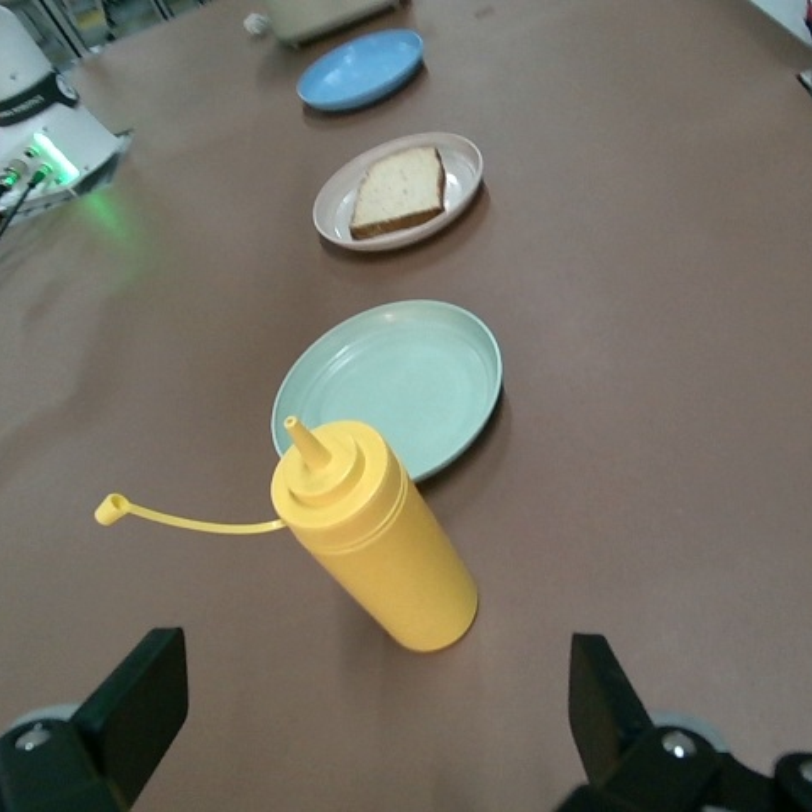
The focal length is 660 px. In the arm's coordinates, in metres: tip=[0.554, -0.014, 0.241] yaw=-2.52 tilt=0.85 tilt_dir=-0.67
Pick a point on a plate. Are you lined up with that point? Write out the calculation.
Plate: pixel (410, 367)
Where the gripper would land if lowered vertically: (548, 798)
Gap right in the image ≈ -0.074 m
Gap up in the image ≈ 0.326 m
Image right, in the arm's axes = (cos(yaw), sin(yaw)) = (cos(-2.52), sin(-2.52)) = (-0.813, -0.582)
Image up, in the arm's axes = (-sin(yaw), cos(yaw)) = (0.582, -0.813)
Move = gap right × image right + gap up × image up = -0.074 × (-0.813, -0.582) + 0.326 × (0.582, -0.813) = (0.250, -0.222) m
Target = tip + move = (0.554, -0.014) + (0.250, -0.222) = (0.804, -0.236) m
Distance to move = √(0.250² + (-0.222)²) = 0.334 m
Lined up (within 0.02 m)? 0.334 ≥ 0.02, so no
